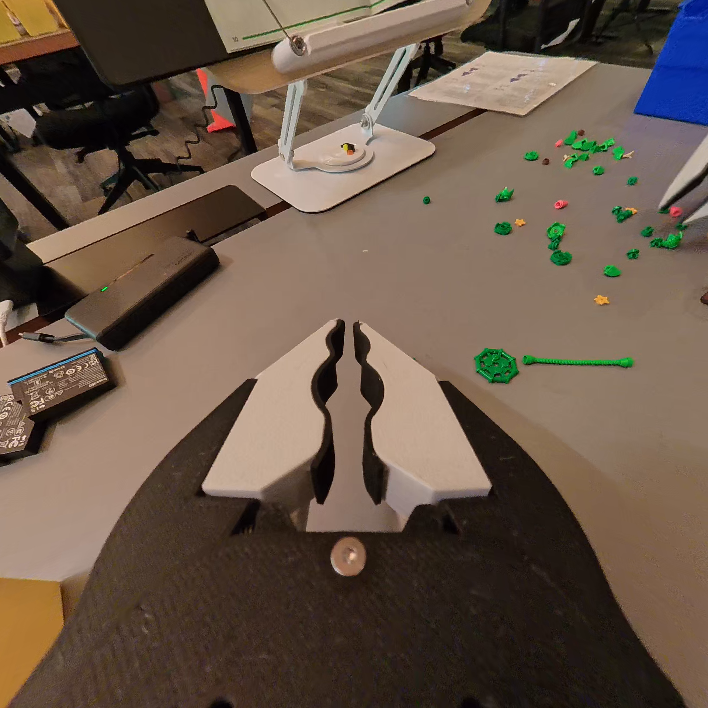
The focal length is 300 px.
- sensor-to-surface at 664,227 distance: 28.3 centimetres
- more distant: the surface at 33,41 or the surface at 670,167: The surface at 33,41
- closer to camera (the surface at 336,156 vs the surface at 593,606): The surface at 593,606
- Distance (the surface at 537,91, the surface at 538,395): 57.4 centimetres
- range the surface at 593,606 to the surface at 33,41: 160.6 centimetres
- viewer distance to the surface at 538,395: 20.2 centimetres
